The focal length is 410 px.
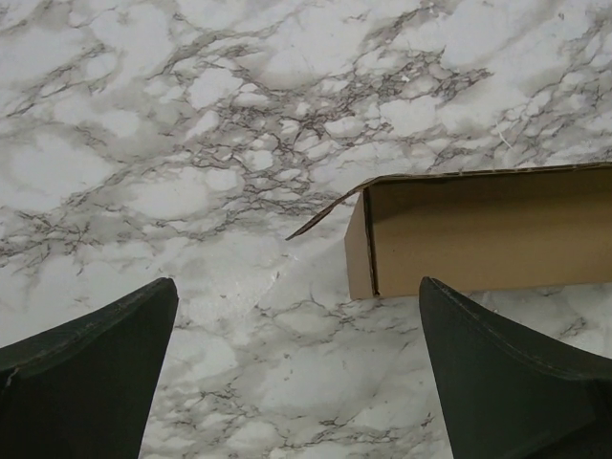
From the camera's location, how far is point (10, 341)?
0.40 m

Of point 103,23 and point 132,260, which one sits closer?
point 132,260

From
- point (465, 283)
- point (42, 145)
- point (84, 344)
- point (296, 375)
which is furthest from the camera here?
point (42, 145)

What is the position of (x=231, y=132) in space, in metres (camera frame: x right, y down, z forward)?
(-0.076, -0.099, 0.428)

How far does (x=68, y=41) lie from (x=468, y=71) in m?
0.43

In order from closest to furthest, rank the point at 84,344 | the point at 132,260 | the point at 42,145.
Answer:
1. the point at 84,344
2. the point at 132,260
3. the point at 42,145

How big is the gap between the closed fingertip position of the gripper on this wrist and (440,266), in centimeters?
10.0

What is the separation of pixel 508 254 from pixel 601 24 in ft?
1.25

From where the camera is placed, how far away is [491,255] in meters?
0.22

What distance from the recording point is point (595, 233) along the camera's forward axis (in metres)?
0.22

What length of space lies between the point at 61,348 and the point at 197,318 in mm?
317

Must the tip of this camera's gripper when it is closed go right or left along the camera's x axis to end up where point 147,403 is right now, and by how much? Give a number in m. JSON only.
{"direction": "left", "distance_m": 0.044}

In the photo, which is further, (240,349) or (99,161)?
(99,161)

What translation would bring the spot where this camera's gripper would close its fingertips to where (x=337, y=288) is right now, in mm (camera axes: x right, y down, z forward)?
(33, 35, 242)

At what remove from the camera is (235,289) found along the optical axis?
39.6cm

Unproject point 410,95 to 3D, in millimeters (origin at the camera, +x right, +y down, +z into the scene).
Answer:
(108, -139, 427)

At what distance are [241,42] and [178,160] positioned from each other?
14.6 cm

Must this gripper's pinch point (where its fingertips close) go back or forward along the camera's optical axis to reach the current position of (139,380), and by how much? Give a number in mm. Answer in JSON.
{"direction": "back", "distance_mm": 32}

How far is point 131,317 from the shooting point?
113 mm

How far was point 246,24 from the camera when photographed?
45.2cm

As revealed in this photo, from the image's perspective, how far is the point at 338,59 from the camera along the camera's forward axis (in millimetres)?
439

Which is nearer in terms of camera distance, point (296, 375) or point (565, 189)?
point (565, 189)

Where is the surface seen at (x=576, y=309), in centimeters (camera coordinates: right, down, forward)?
(25.2, 7.5, 37.6)

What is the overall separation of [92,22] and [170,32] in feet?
0.29

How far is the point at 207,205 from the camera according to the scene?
0.41 m

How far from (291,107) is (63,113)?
0.24m

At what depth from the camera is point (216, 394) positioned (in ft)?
1.24
